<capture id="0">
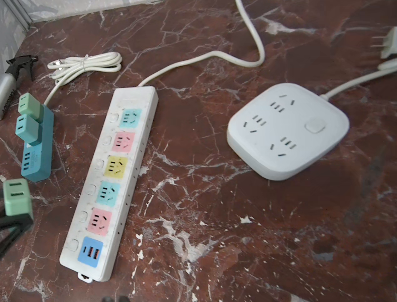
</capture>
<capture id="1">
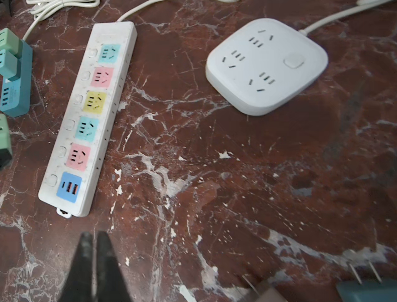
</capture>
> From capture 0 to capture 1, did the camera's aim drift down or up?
Down
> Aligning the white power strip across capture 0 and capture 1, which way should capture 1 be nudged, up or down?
Down
